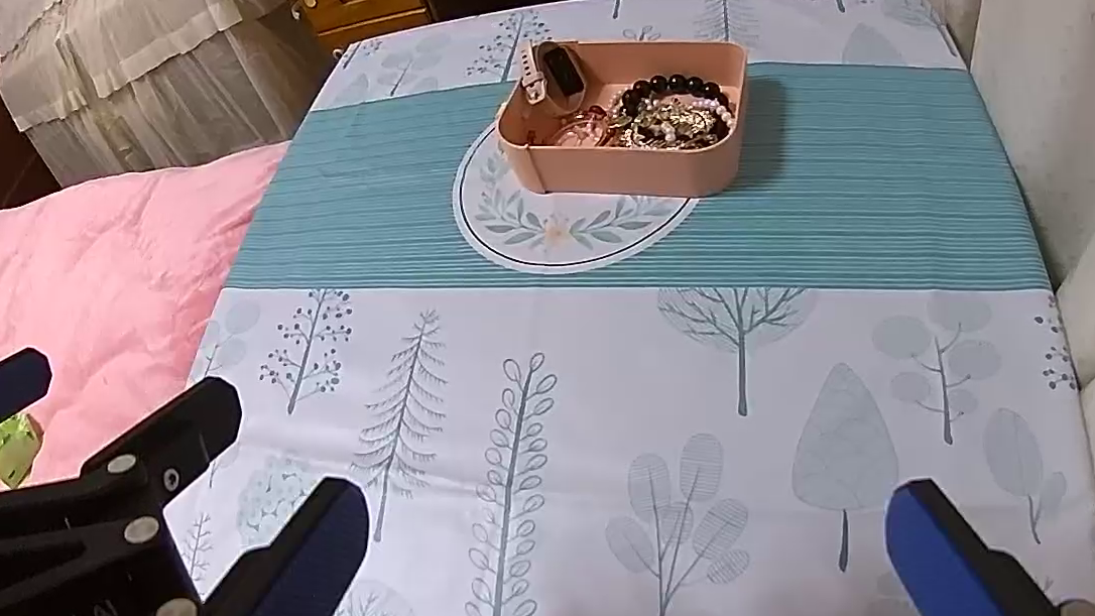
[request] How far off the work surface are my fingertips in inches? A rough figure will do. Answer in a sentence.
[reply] To bring its tips level with the work surface, the hand must descend 8 inches.
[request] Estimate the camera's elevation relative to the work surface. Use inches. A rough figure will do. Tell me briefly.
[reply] The lens's height over the work surface is 13 inches.
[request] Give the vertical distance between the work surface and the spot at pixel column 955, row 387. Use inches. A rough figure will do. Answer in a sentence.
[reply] Measured up from the work surface, the spot at pixel column 955, row 387 is at 0 inches.
